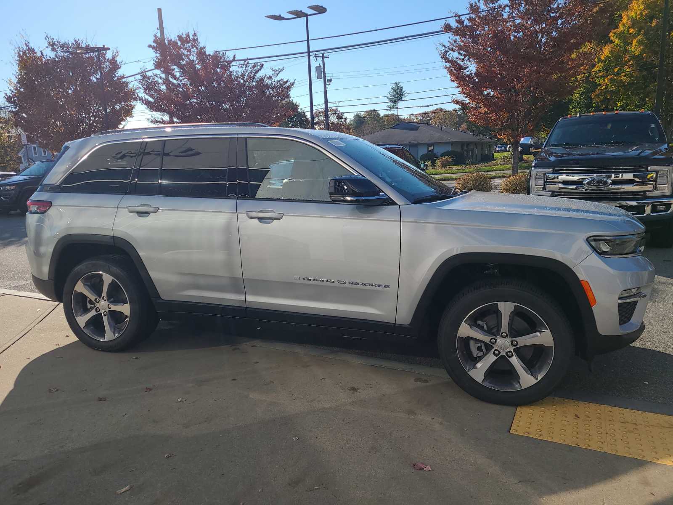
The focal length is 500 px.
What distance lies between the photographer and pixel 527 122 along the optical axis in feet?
51.2

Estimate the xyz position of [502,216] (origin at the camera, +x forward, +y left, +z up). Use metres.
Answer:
(3.14, -1.05, 0.23)

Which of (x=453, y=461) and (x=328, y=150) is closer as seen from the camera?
(x=453, y=461)

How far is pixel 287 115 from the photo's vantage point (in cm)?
2175

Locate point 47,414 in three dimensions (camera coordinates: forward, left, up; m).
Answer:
(3.31, 1.93, -1.08)

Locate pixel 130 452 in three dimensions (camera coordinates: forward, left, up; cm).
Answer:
(283, 118, -114)

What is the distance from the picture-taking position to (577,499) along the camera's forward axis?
2348 mm

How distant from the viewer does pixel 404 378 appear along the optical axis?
368cm

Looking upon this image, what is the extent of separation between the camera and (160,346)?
4.47 m

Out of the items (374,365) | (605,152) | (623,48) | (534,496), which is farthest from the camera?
(623,48)

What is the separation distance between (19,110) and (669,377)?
106 feet

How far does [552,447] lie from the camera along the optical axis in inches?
109

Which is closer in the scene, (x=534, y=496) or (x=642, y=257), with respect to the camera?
(x=534, y=496)

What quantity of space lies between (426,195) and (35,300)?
5.10 metres

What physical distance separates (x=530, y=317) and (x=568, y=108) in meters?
45.9

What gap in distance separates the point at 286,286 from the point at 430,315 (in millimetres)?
1060

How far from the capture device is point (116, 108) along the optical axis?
28328 mm

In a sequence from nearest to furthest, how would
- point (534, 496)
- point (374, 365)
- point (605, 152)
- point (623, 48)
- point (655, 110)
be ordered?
point (534, 496), point (374, 365), point (605, 152), point (655, 110), point (623, 48)

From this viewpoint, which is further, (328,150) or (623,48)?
(623,48)

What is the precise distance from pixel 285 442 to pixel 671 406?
2457mm

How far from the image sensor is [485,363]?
3.22 meters

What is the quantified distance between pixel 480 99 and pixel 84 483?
50.1 feet

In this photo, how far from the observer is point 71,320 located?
4344 millimetres
